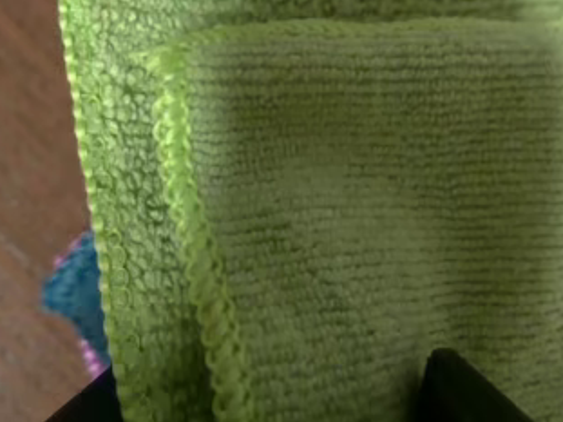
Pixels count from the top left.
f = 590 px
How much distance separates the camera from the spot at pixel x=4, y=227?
Approximately 5.8 in

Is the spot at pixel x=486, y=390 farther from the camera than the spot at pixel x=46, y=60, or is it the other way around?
The spot at pixel x=46, y=60

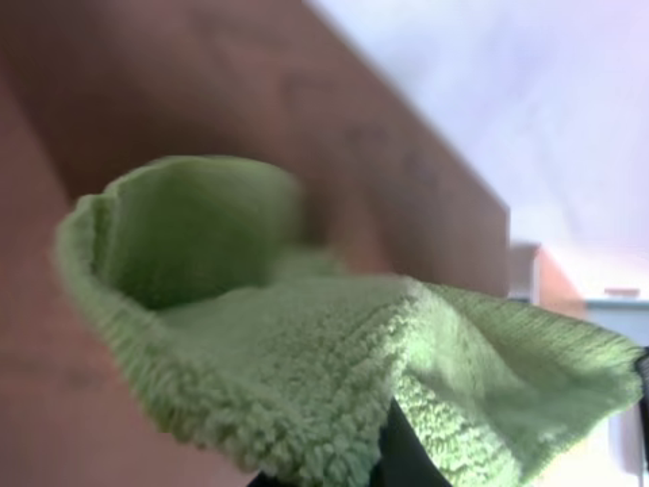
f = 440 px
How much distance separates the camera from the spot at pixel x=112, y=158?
Approximately 10.4 in

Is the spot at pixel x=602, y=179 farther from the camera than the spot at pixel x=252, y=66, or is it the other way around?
The spot at pixel x=602, y=179

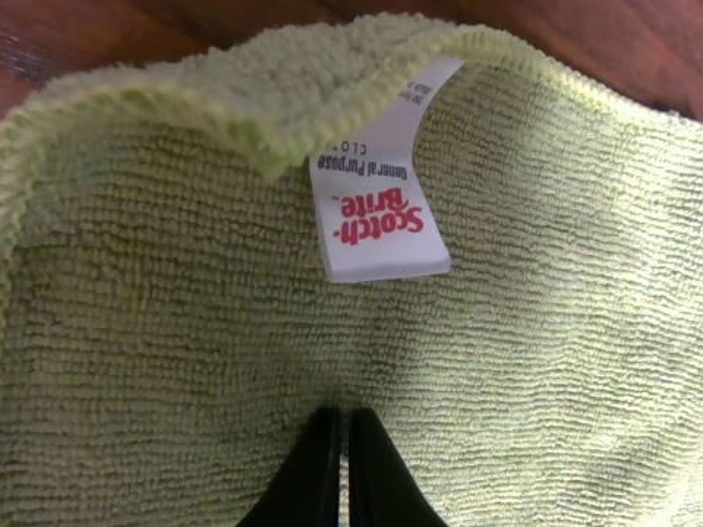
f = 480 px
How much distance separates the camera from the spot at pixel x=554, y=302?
Approximately 4.4 in

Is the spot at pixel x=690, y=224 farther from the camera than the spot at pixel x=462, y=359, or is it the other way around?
The spot at pixel x=690, y=224

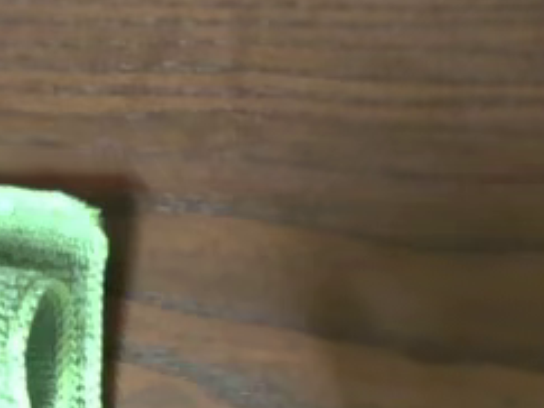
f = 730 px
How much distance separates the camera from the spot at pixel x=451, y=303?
Approximately 6.7 in

